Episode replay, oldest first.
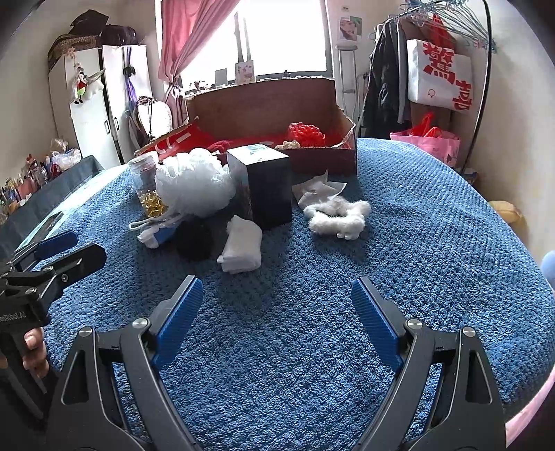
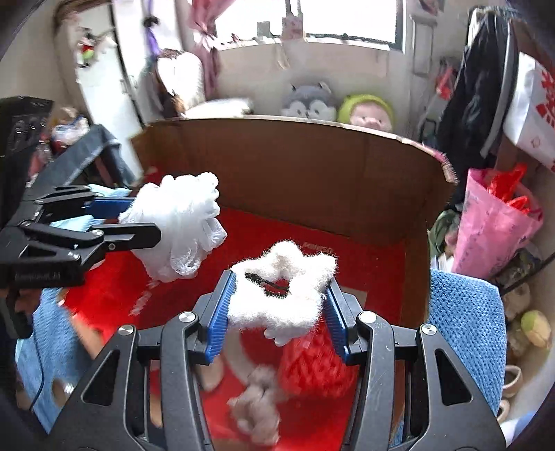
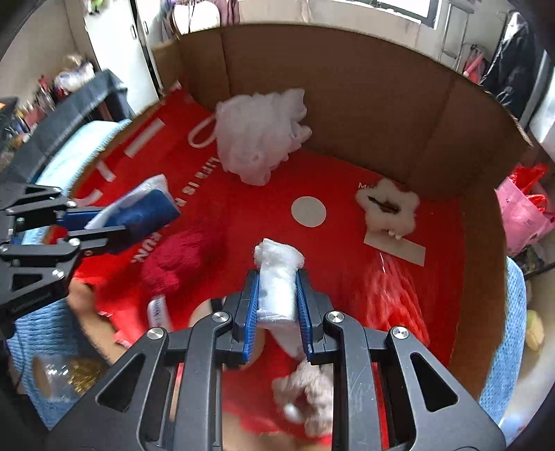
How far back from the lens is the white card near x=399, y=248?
About 6.7in.

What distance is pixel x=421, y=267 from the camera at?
About 6.2in.

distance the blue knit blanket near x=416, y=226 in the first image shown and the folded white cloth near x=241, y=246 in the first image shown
About 6.5in.

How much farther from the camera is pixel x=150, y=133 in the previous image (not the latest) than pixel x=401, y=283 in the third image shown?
5.2in.

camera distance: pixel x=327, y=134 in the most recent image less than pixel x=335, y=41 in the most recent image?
No.

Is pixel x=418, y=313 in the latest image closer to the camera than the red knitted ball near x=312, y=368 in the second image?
Yes.

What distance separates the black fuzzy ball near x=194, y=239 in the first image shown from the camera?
About 6.5in.

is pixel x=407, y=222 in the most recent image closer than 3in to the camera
No.

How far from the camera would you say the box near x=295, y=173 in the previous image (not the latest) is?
About 8.2in.

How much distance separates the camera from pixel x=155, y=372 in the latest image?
About 1.8in.

